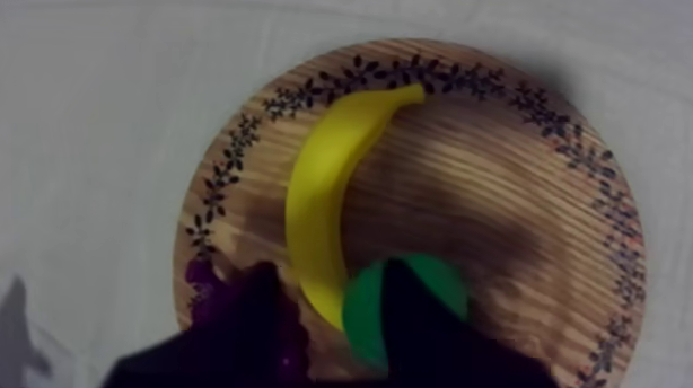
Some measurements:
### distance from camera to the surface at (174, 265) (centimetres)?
29.2 cm

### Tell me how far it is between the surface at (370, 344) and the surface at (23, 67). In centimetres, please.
44.7 cm

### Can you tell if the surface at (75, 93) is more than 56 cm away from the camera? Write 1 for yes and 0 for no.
0

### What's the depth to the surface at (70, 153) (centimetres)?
33.9 cm

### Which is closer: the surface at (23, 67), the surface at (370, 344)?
the surface at (370, 344)

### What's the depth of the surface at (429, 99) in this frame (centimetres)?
25.0 cm

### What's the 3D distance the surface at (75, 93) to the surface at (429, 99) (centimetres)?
31.2 cm

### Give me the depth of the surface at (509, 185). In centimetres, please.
24.0 cm

